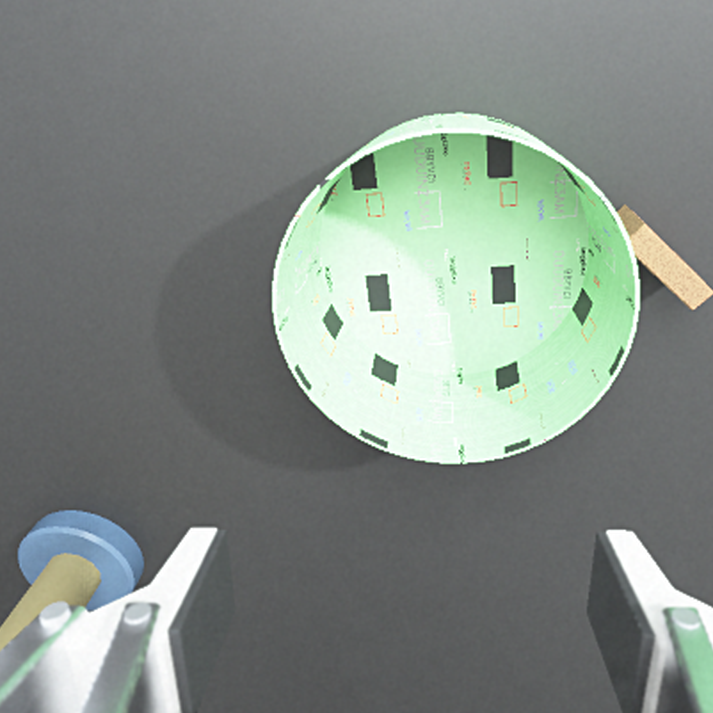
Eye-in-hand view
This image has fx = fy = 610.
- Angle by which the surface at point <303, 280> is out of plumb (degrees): 3
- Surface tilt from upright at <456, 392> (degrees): 3
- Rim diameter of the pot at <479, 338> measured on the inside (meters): 0.161
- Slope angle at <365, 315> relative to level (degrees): 0
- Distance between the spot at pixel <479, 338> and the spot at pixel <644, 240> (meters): 0.111
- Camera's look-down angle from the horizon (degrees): 60
